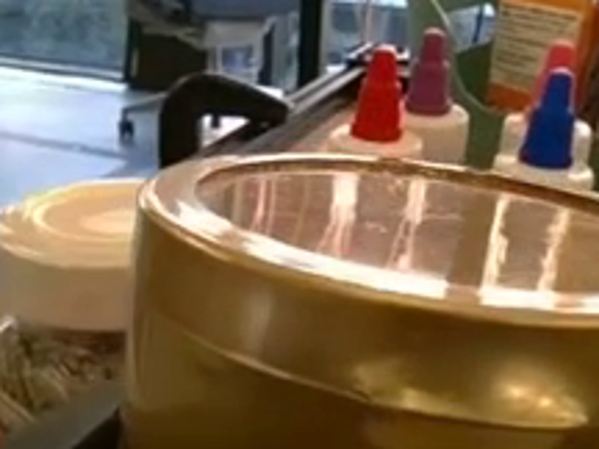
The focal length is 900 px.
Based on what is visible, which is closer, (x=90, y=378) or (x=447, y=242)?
(x=447, y=242)

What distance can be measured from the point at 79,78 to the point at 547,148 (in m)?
3.718

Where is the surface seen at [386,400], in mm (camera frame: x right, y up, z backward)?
(7, -13, -67)

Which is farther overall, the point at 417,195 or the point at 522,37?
the point at 522,37

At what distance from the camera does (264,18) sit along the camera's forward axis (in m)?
2.858

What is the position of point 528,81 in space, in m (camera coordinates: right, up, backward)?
(0.093, 0.058, -0.369)

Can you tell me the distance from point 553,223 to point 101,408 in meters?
0.054

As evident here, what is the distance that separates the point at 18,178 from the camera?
276.3cm

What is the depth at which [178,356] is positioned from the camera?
0.076 meters

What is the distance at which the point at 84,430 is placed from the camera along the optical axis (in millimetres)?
88

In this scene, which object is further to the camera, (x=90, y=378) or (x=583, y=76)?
(x=583, y=76)

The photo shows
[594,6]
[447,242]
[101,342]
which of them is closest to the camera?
[447,242]

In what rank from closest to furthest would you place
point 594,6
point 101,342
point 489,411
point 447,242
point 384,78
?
1. point 489,411
2. point 447,242
3. point 101,342
4. point 384,78
5. point 594,6

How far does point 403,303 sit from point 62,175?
283.7 cm

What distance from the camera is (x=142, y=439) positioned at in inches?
3.19

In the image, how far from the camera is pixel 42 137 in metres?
3.124

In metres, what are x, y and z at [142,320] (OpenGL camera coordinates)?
(-0.014, -0.009, -0.081)

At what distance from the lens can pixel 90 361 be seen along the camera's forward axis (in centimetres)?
15.1

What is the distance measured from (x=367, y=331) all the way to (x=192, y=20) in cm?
297.3

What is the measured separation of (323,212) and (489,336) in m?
0.034

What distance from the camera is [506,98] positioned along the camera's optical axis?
377 millimetres

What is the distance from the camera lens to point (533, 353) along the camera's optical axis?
0.066 meters
